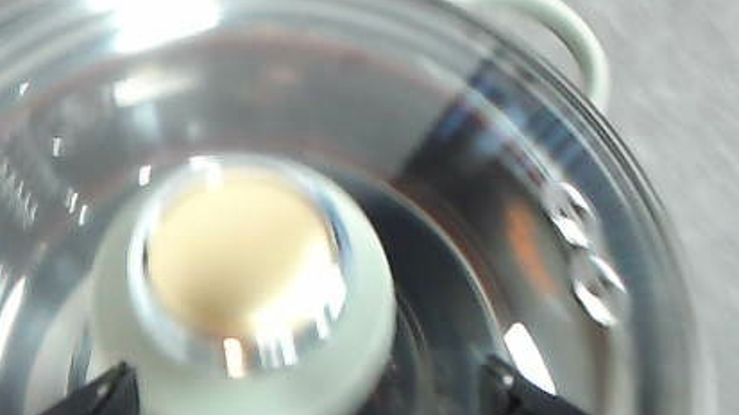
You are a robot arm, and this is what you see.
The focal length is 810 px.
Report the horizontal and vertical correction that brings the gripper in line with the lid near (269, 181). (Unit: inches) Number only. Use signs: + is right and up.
[-0.3, 0.7]
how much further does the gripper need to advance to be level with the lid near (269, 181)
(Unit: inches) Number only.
2.0
